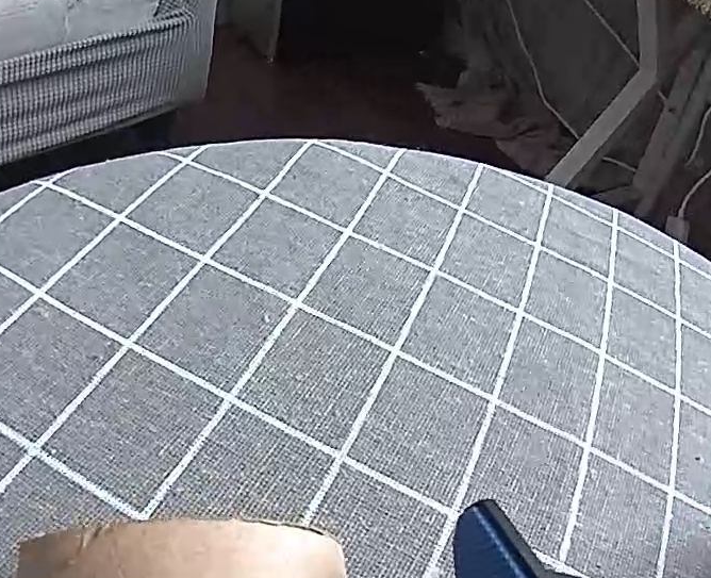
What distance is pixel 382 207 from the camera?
0.24 m

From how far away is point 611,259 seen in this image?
0.829 ft

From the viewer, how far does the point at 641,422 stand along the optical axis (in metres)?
0.19

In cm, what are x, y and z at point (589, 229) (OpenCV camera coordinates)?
(10.0, -2.5, 26.4)

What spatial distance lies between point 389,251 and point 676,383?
0.11m

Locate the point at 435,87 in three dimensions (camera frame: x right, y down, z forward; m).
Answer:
(0.203, -0.469, 1.494)

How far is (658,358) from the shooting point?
218 millimetres

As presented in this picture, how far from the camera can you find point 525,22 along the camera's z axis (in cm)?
138.1

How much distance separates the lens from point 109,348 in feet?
0.55

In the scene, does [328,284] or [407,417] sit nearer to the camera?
[407,417]

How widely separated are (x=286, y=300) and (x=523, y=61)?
1.40 m

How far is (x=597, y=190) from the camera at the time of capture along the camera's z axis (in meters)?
1.23

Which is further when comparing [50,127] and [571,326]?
[50,127]

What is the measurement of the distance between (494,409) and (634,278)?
0.10 meters

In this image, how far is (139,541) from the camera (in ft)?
0.34

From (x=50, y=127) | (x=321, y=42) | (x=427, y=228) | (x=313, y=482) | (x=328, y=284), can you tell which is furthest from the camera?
(x=321, y=42)

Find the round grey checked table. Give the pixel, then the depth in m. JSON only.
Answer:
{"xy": [315, 309], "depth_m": 0.195}

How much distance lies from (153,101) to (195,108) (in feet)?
0.95
